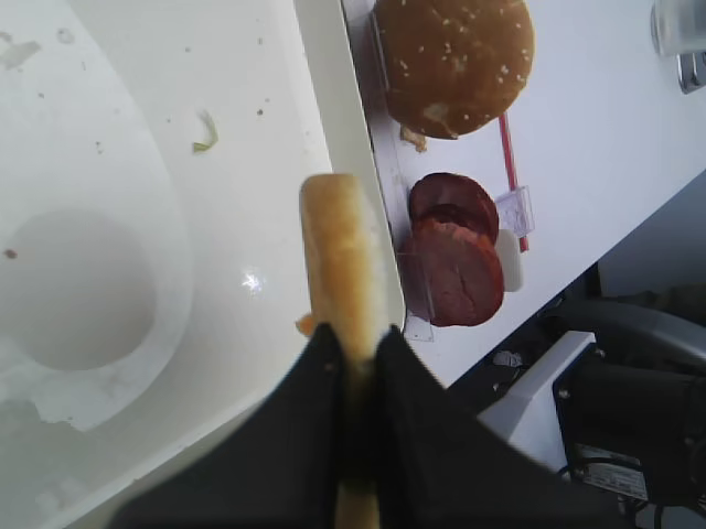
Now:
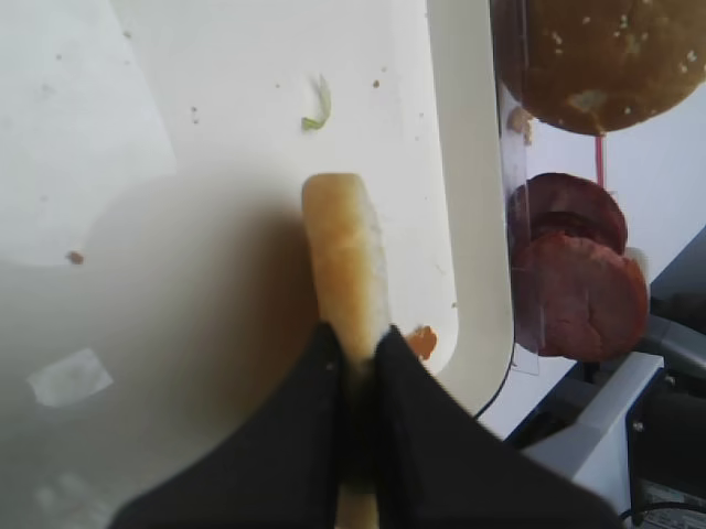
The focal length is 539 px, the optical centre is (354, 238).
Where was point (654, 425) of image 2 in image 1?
[580, 393]
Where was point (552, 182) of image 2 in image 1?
[438, 180]
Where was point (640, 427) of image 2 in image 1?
[565, 394]
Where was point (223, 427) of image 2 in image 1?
[139, 379]
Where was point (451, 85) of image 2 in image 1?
[330, 107]
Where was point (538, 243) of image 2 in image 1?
[418, 230]
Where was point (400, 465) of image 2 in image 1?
on the gripper
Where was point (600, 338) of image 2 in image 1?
[474, 304]
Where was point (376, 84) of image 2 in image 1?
[260, 112]
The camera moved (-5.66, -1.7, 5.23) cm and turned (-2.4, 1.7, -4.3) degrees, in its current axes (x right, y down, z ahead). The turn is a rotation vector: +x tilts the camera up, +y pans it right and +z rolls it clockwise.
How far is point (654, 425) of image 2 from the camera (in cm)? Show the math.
Same point in image 1: (580, 393)
Lens distortion: small
Corrected for the turn = (580, 393) rotated by (2.4, -1.7, 4.3) degrees = (548, 383)
Disparity in x = 548 − 654 = -106 px
Pixels from centre = 548 − 354 = 194 px
Depth = (focal length × move right − pixels from centre × move ahead) ÷ disparity = (539 × (-5.66) − 194 × 5.23) ÷ (-106) = (-3050.74 − 1014.62) ÷ (-106) = -4065.36 ÷ (-106) = 38.4 cm
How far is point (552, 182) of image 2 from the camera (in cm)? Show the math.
Same point in image 1: (438, 180)
Lens distortion: small
Corrected for the turn = (438, 180) rotated by (2.4, -1.7, 4.3) degrees = (427, 163)
Disparity in x = 427 − 552 = -125 px
Pixels from centre = 427 − 354 = 73 px
Depth = (focal length × move right − pixels from centre × move ahead) ÷ disparity = (539 × (-5.66) − 73 × 5.23) ÷ (-125) = (-3050.74 − 381.79) ÷ (-125) = -3432.53 ÷ (-125) = 27.5 cm
